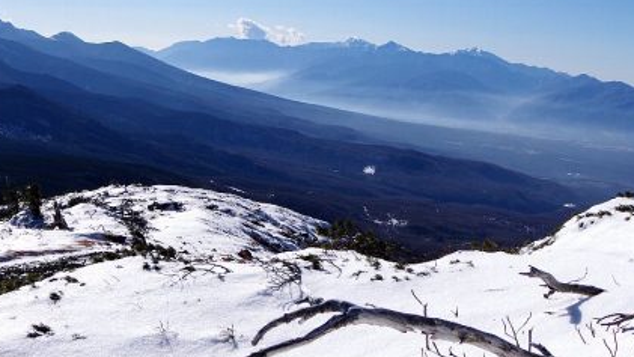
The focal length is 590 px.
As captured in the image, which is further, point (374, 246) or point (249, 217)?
point (249, 217)

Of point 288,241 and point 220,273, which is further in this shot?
point 288,241

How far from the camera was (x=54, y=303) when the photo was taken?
1306cm

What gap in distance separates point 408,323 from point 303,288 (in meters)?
9.00

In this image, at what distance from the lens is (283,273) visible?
15325mm

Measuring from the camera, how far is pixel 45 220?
44565mm

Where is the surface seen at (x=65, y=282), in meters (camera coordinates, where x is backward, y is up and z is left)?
(-14.40, -2.72, 6.51)

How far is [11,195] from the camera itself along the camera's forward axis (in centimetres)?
6712

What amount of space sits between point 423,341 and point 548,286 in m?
3.74

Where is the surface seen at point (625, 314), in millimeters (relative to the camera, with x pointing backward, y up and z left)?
(-8927, -1809, -4030)

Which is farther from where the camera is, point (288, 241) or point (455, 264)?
point (288, 241)

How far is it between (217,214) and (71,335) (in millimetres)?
52037

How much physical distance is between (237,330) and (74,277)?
5.41 meters

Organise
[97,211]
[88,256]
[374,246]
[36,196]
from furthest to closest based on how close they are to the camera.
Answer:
[97,211], [36,196], [374,246], [88,256]

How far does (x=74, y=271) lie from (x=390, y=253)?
2461cm

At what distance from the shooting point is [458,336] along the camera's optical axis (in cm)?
610

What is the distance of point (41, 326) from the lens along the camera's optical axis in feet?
38.4

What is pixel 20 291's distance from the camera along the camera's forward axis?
13.8 meters

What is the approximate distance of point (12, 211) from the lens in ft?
171

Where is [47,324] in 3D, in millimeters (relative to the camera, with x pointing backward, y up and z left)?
(-11908, -3151, 5775)

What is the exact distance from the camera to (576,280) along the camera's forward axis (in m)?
13.9

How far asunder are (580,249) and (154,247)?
52.1ft

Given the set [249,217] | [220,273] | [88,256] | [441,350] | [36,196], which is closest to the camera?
[441,350]
